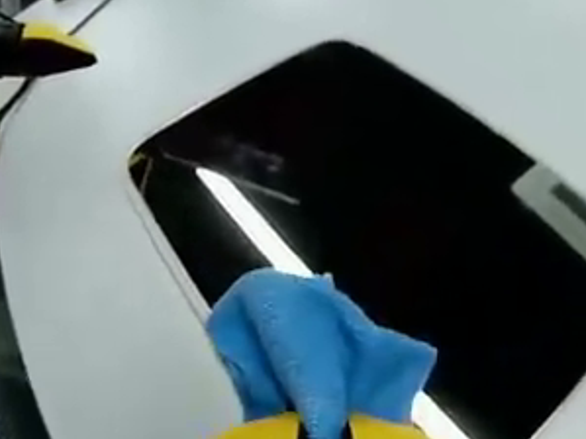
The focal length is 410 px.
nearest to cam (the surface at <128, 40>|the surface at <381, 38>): surface at <381, 38>
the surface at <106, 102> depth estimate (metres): 0.264
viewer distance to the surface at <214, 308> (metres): 0.143
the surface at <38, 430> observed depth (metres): 0.149
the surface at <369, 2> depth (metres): 0.291
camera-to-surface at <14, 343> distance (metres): 0.179
